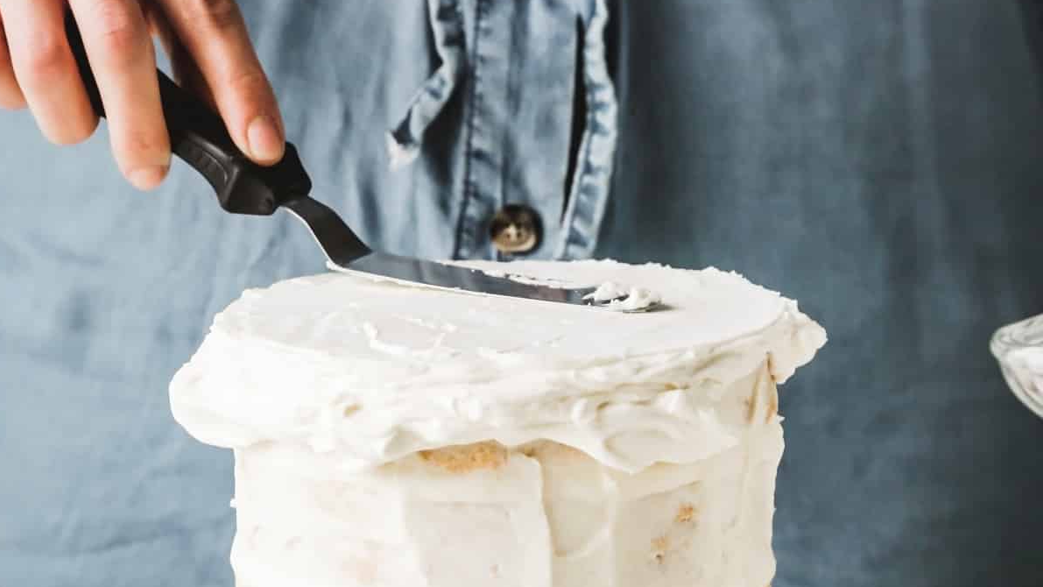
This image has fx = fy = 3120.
### How far into the scene is the white frosted cake located at (501, 496), counting from the camera (cm)?
About 84.8cm

